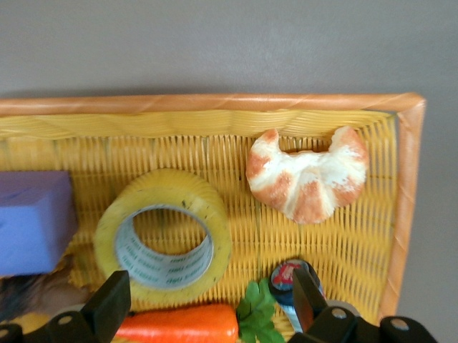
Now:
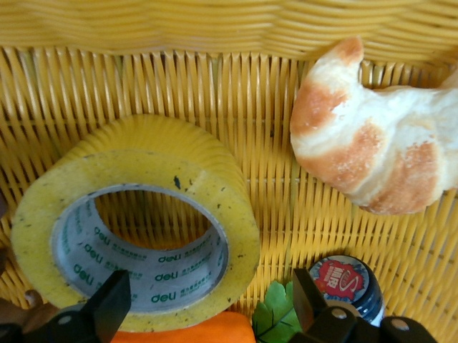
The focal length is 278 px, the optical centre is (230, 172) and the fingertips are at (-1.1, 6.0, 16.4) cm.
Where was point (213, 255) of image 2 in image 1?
[205, 253]
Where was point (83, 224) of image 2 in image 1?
[126, 234]
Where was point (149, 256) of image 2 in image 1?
[165, 259]
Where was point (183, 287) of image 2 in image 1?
[186, 274]
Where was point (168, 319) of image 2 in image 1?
[177, 293]
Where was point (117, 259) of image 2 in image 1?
[145, 258]
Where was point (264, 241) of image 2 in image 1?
[241, 249]
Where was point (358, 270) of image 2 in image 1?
[304, 267]
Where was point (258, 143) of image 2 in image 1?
[232, 184]
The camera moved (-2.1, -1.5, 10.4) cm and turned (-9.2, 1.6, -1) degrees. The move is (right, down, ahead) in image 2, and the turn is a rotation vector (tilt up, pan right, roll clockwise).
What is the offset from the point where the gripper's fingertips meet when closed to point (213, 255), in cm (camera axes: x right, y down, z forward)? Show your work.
Match in image 1: (205, 253)
Lens distortion: small
Corrected for the turn = (205, 253) rotated by (9.2, -1.6, 1) degrees = (197, 206)
Parallax in y = 206 - 255 = -49 px
Pixels from centre = 206 - 172 = 34 px
Depth = (focal length * move down - pixels from centre * move ahead) / parallax = (278 * (-1.5) - 34 * 10.4) / (-49) = (-417 - 353.6) / (-49) = -770.6 / (-49) = 15.7 cm
Right of the camera = (x - centre x) * depth / focal length = (213 - 230) * 15.7 / 278 = -1.0 cm
Down from the camera = (y - centre y) * depth / focal length = (255 - 172) * 15.7 / 278 = 4.7 cm
Offset = (right, down, depth) - fingertips = (-1.0, 4.7, 15.7) - (-1.1, 6.0, 16.4) = (0.1, -1.3, -0.7) cm
Is that point where the fingertips would close? maybe
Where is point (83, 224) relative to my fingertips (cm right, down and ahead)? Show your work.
Match in image 1: (126, 234)
Lens distortion: small
Corrected for the turn = (126, 234) rotated by (9.2, -1.6, 1) degrees = (119, 187)
Parallax in y = 187 - 224 = -37 px
Pixels from centre = 187 - 172 = 15 px
Depth = (focal length * move down - pixels from centre * move ahead) / parallax = (278 * (-1.5) - 15 * 10.4) / (-37) = (-417 - 156) / (-37) = -573 / (-37) = 15.5 cm
Right of the camera = (x - centre x) * depth / focal length = (83 - 230) * 15.5 / 278 = -8.2 cm
Down from the camera = (y - centre y) * depth / focal length = (224 - 172) * 15.5 / 278 = 2.9 cm
Offset = (right, down, depth) - fingertips = (-8.2, 2.9, 15.5) - (-1.1, 6.0, 16.4) = (-7.1, -3.1, -0.9) cm
Is that point where the fingertips would close? no
